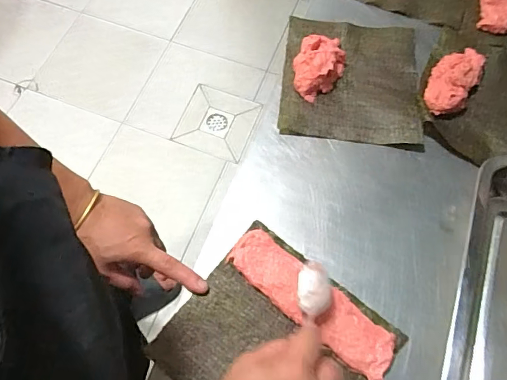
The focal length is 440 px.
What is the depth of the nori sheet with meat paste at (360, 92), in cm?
60.2
